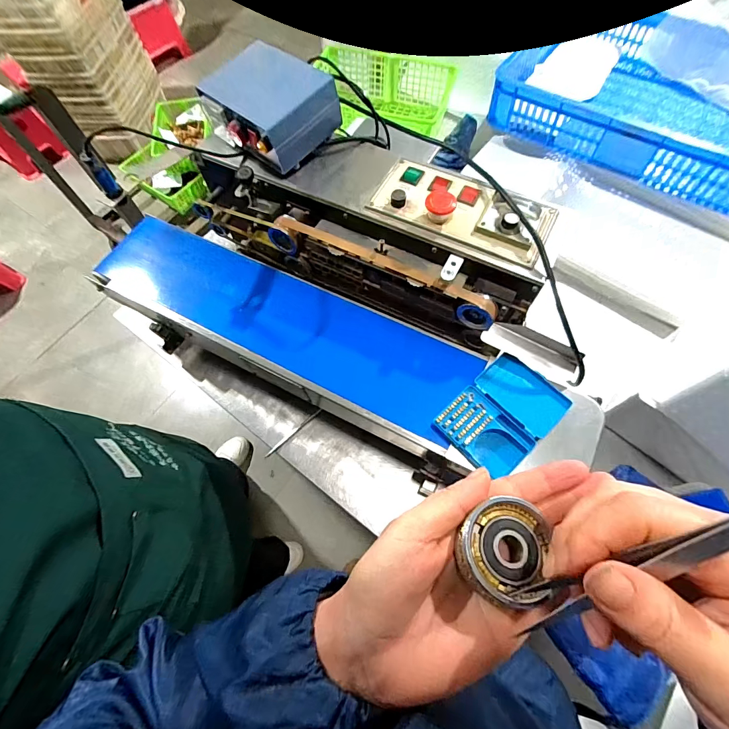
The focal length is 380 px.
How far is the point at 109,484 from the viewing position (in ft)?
1.23

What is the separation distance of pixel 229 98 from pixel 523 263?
1.410 feet

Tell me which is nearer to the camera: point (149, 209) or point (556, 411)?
point (556, 411)

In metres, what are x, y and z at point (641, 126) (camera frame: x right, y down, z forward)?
(0.493, -0.424, 0.671)

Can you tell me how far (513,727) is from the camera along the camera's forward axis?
183mm

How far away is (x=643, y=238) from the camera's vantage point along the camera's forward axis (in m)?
0.92

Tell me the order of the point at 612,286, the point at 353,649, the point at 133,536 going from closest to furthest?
the point at 353,649
the point at 133,536
the point at 612,286

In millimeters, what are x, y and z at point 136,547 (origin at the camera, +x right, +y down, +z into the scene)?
(-235, 188, 387)

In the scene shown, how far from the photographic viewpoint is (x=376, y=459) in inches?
24.21

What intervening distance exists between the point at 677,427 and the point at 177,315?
73.8 cm

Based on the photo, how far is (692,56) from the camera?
32.87 inches

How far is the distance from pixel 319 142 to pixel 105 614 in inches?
23.54

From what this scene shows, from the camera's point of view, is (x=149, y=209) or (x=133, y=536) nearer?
(x=133, y=536)

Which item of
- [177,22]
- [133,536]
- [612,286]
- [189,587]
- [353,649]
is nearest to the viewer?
[353,649]

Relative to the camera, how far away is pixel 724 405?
0.43 metres

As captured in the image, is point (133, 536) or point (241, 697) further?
point (133, 536)

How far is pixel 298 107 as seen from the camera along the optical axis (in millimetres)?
479

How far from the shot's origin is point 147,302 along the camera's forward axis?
58.8 centimetres

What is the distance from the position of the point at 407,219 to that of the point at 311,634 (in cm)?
45.1

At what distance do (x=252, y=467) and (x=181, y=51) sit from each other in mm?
2246

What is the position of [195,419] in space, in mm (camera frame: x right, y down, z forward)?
(-642, 208, 1431)

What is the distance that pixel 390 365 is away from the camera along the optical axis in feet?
1.71

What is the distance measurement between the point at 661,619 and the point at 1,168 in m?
2.34
